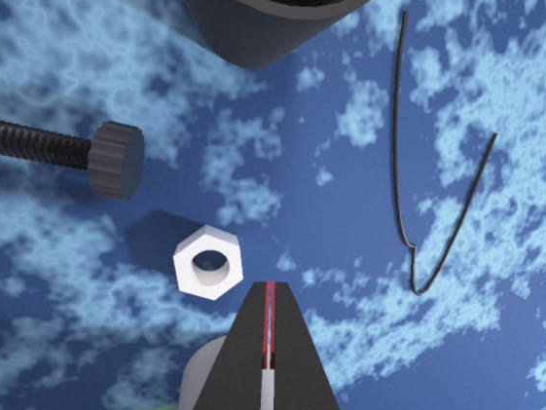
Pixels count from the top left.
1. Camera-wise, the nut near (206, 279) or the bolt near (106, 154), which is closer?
the bolt
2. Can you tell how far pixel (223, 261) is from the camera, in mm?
171 millimetres
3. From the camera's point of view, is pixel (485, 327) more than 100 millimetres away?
yep
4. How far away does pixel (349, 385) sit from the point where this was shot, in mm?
224 millimetres
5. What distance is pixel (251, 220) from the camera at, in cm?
17.0 centimetres
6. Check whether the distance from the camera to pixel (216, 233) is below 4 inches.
nope
